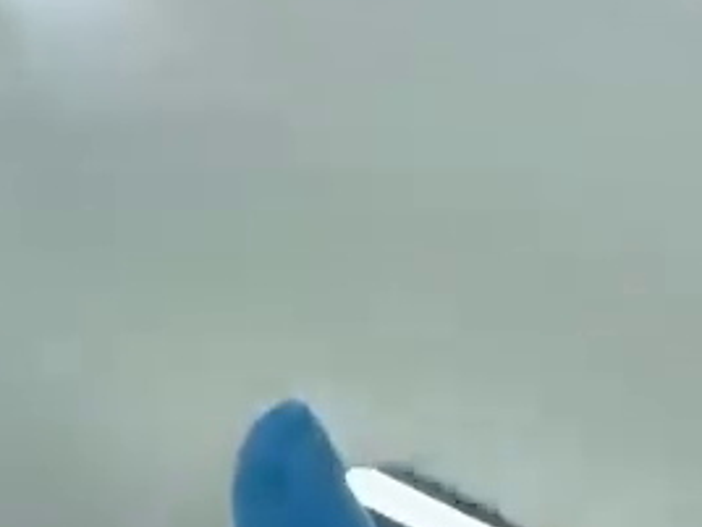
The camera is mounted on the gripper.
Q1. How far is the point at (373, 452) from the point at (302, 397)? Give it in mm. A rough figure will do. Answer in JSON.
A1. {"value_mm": 27}

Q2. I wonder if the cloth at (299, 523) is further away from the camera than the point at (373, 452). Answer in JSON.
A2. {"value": false}

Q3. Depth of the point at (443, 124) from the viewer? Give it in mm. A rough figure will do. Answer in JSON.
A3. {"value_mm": 216}

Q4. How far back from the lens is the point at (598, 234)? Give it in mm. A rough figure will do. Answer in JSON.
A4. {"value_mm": 177}

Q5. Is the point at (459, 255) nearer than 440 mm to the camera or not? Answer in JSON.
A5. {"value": true}

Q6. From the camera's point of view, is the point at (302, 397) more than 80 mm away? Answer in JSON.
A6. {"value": true}

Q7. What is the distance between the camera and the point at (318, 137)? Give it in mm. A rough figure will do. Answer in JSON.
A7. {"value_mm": 221}

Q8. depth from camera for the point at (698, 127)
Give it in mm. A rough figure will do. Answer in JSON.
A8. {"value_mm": 205}

